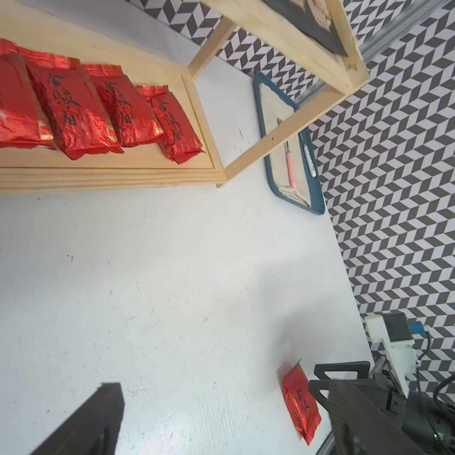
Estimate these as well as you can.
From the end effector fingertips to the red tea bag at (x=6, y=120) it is 23.4 cm.
